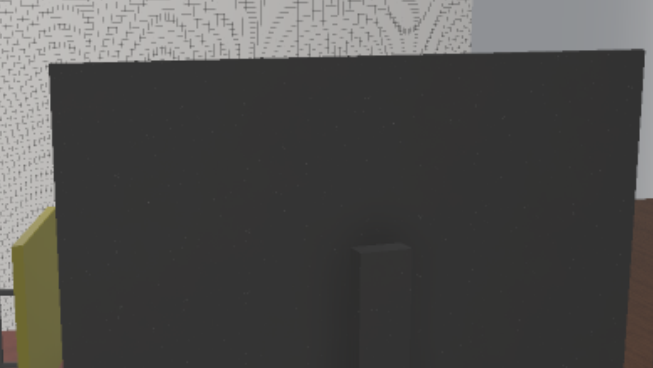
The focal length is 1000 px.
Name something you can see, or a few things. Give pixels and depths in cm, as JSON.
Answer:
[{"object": "monitor", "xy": [339, 264], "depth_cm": 99.0}]

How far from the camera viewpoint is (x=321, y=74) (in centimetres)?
94.7

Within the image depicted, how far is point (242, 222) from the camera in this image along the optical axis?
0.944m

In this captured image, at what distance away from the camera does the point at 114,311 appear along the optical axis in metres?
0.914

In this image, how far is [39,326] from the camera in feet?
4.183

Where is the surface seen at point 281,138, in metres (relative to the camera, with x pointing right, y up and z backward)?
(-0.043, 0.043, -0.943)

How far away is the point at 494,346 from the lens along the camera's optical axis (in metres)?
1.075

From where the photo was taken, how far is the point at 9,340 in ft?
4.990

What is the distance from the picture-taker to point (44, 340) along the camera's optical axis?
130.6 cm

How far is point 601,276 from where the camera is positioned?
3.641 feet
